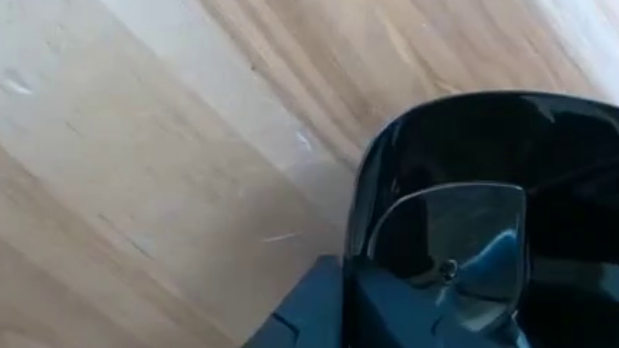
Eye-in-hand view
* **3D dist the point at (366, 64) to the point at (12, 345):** 0.10 m.
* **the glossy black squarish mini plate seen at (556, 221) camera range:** 0.11 m.
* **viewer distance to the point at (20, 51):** 0.09 m.
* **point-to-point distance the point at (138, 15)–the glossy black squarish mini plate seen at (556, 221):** 0.10 m.
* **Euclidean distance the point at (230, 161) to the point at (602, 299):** 0.10 m.
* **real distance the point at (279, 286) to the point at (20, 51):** 0.07 m.
